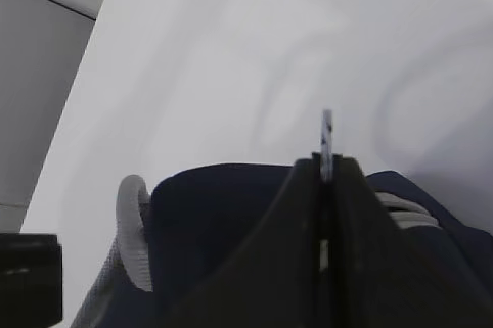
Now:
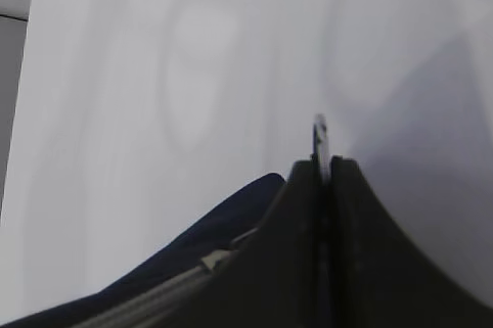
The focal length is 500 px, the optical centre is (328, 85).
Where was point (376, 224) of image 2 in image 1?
on the gripper
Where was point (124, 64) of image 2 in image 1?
[202, 64]
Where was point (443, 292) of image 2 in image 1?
on the gripper
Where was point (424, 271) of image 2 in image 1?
on the gripper
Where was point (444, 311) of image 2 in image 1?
on the gripper
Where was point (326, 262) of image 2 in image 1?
on the gripper
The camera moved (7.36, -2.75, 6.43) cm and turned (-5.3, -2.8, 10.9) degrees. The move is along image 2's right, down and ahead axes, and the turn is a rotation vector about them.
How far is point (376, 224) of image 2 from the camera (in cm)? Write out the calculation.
Same point in image 1: it moves with the camera, so can't triangulate
Depth by eye ≈ 8.7 cm
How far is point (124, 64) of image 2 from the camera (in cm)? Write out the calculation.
Same point in image 1: (202, 64)
Lens distortion: small
Corrected for the turn = (202, 64) rotated by (5.3, 2.8, -10.9) degrees = (221, 40)
Disparity in x = 221 - 124 = 97 px
Pixels from centre = 221 - 328 = -107 px
Depth = (focal length · move right - pixels from centre · move ahead) / disparity = (500 · 7.36 - (-107) · 6.43) / 97 = (3680 - (-688.01)) / 97 = 4368.01 / 97 = 45.0 cm
